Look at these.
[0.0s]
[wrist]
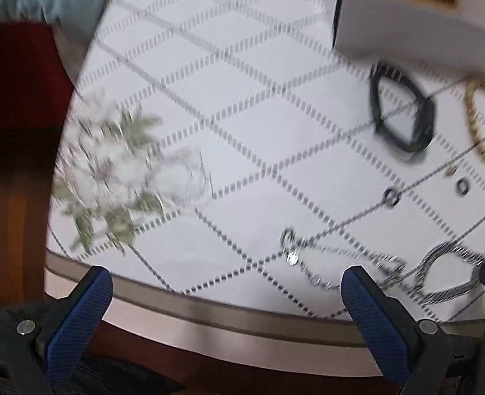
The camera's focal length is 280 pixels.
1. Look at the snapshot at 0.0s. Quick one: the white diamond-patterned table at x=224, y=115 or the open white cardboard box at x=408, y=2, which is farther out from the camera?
the white diamond-patterned table
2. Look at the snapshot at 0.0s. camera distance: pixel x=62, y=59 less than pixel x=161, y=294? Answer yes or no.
no
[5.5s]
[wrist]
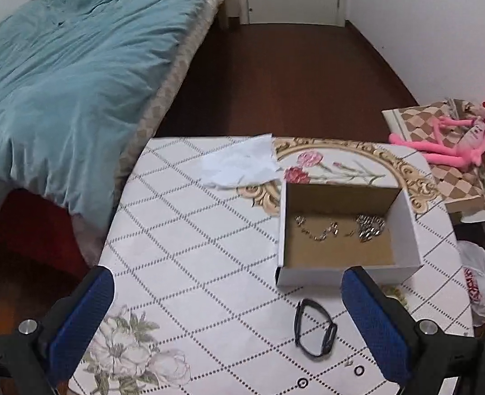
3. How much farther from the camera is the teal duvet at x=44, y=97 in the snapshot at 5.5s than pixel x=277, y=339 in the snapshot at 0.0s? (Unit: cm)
19cm
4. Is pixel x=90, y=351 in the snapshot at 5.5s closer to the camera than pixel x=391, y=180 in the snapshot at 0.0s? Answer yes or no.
no
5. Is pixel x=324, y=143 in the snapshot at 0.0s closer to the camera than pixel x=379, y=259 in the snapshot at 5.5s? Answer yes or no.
yes
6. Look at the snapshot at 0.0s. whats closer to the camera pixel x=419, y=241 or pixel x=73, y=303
pixel x=73, y=303
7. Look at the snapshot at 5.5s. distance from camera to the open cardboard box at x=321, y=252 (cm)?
37cm
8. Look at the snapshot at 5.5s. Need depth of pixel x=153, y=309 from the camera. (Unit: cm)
34cm
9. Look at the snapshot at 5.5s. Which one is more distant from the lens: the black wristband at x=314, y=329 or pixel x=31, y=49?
pixel x=31, y=49
